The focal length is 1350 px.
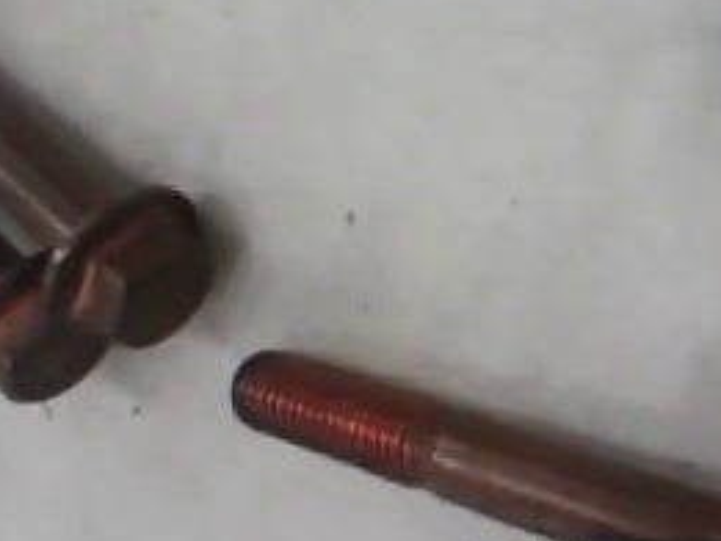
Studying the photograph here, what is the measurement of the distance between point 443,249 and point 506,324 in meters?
0.011

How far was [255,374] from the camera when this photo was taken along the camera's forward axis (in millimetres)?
156

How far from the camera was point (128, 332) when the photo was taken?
6.26 inches

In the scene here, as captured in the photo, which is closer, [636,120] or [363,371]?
[636,120]

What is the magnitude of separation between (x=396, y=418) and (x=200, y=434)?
37 millimetres

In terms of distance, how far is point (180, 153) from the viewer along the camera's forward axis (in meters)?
0.165

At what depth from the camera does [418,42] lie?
143mm

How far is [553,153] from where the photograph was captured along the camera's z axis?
0.137 metres

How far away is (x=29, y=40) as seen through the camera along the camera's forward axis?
174mm

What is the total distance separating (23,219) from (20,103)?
0.023 meters

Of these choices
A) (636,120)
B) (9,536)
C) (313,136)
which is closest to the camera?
(636,120)

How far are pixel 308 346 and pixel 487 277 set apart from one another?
0.087 ft

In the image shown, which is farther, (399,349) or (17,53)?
(17,53)

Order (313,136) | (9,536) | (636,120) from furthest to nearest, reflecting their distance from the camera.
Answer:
(9,536) > (313,136) > (636,120)

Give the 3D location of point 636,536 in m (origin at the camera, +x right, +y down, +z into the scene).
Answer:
(0.026, 0.025, 0.125)

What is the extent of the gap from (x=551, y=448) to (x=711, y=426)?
16mm

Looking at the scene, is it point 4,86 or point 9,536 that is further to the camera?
point 9,536

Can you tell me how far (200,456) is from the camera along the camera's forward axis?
175 mm

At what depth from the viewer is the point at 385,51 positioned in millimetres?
145

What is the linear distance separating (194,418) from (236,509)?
12mm

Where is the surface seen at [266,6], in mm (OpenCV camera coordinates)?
(-10, -29, 153)

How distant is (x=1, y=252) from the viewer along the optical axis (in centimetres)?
17.2

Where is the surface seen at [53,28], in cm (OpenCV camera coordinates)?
(-3.7, -2.9, 17.1)
